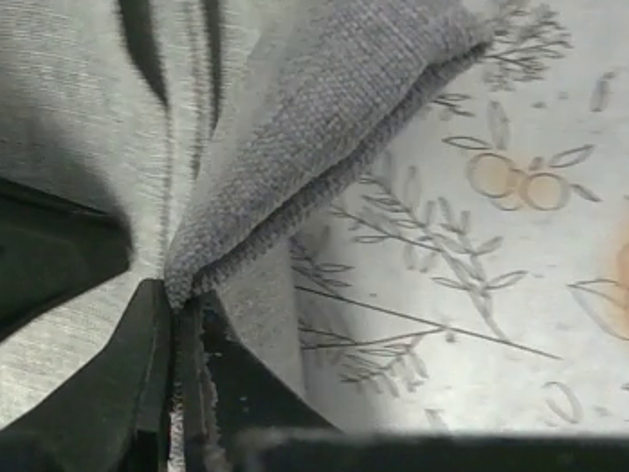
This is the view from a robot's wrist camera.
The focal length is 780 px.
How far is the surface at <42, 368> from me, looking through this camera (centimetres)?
Approx. 24.5 cm.

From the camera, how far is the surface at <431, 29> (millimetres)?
Approx. 145 mm.

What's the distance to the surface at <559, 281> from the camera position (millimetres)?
Approx. 173 mm.

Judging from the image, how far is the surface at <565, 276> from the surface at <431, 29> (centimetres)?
Approx. 6.1 cm.

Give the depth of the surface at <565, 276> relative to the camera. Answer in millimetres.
Approx. 172 mm.

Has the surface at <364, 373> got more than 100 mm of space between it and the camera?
Yes.

